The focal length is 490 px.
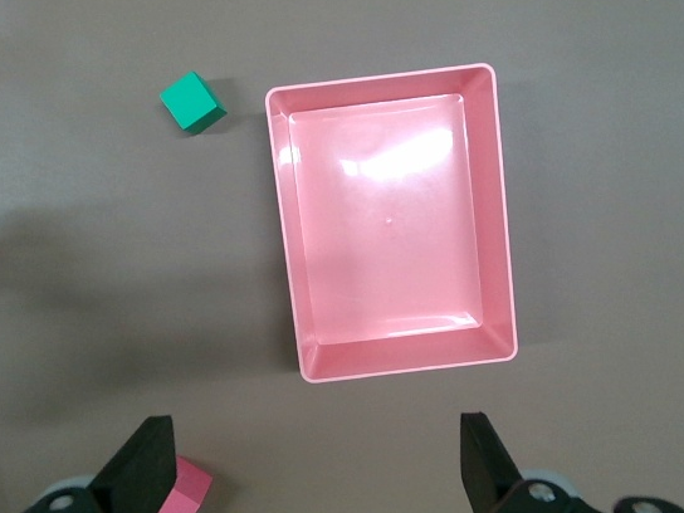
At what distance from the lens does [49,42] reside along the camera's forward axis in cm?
58.4

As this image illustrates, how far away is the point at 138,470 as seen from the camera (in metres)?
0.127

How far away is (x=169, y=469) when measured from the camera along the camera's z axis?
0.484ft

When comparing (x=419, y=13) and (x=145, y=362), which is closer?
(x=419, y=13)

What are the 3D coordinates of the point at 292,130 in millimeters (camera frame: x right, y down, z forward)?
(-61, -155, 593)

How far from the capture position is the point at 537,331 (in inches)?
24.50

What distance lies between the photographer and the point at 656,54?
1.865 ft

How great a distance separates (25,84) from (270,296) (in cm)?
39.7

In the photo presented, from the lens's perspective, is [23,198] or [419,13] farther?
[23,198]

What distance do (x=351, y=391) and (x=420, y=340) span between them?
0.116m

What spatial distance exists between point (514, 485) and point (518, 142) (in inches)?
21.40

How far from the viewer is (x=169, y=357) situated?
64.0 cm

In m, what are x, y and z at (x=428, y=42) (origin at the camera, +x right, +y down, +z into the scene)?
(0.103, -0.257, 0.573)

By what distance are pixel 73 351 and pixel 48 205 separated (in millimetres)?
191

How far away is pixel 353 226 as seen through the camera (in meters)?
0.608

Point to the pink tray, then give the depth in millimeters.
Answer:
(498,205), 535 millimeters

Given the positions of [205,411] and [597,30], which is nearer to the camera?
[597,30]

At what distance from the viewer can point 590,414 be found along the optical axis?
25.09 inches
